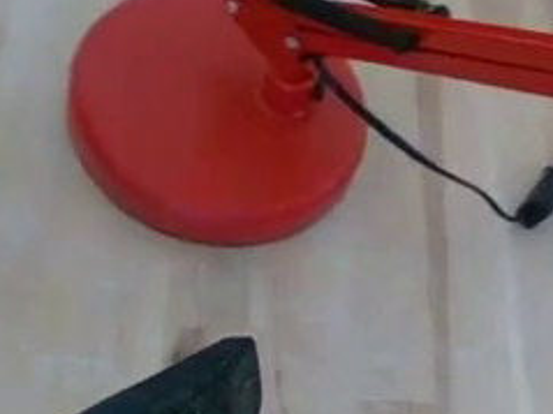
From the lens, the spot at pixel 301,114 is about 16 inches away.
Along the camera's viewing axis, the spot at pixel 137,218 is 15 inches out.
The spot at pixel 551,412 and the spot at pixel 301,114 sit about 8 inches from each other.
